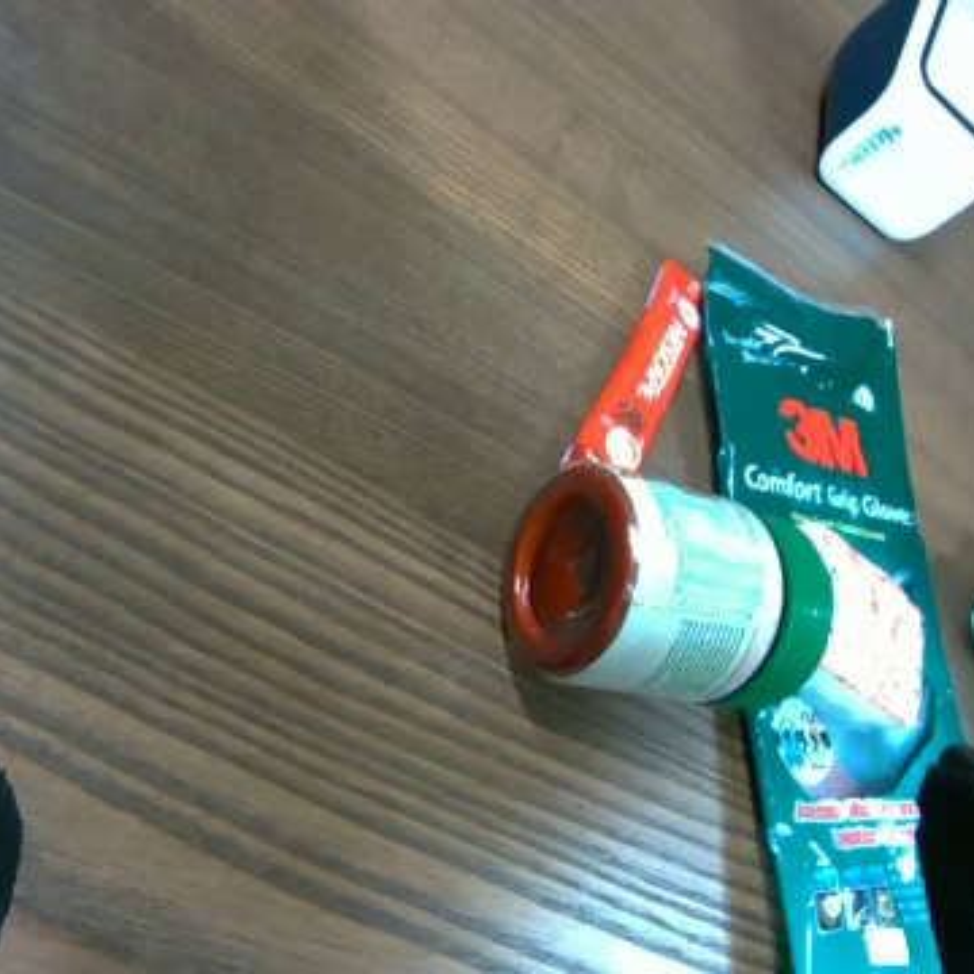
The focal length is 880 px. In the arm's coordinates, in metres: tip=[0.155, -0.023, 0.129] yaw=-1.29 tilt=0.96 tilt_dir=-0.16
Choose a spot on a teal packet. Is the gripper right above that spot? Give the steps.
Teal packet: at (799, 353)
Going straight down, the gripper lands at: (146, 817)
Error right in the image ~ 0.256 m
Error up in the image ~ 0.205 m
Image right, in the arm's axes = (cos(yaw), sin(yaw)) = (cos(-1.29), sin(-1.29)) = (0.277, -0.961)
Image up, in the arm's axes = (-sin(yaw), cos(yaw)) = (0.961, 0.277)
Move = error right * image right + error up * image up = 0.256 * (0.277, -0.961) + 0.205 * (0.961, 0.277) = (0.268, -0.189) m
Target = tip + move = (0.155, -0.023) + (0.268, -0.189) = (0.423, -0.212) m
Distance to move = sqrt(0.268**2 + (-0.189)**2) = 0.328 m
Lined up (within 0.02 m)? 0.328 >= 0.02, so no
